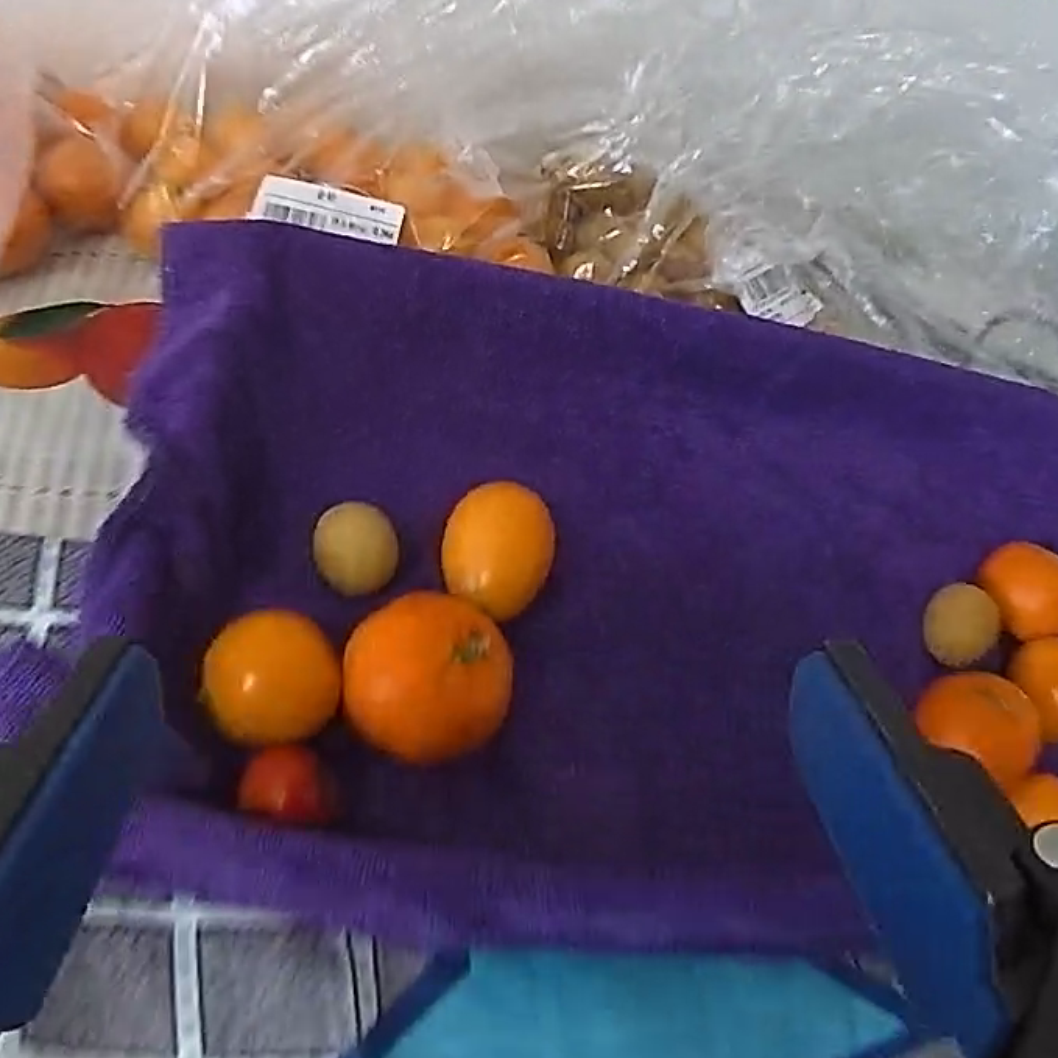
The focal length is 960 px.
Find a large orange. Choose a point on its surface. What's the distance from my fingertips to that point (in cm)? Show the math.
Where the fingertips would meet: pixel (474, 645), depth ≈ 13.1 cm
Large orange: pixel (427, 661), depth ≈ 21.8 cm
Ahead = object depth - fingertip depth = 21.8 - 13.1 = 8.7 cm
Right of the fingertips ≈ -1.1 cm
Down from the fingertips ≈ 2.7 cm
Straight-line distance = √(ahead² + right² + down²) = √(8.7² + (-1.1)² + 2.7²) = 9.2 cm
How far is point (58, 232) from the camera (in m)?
0.352
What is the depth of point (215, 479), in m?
0.251
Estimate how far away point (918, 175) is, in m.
0.393
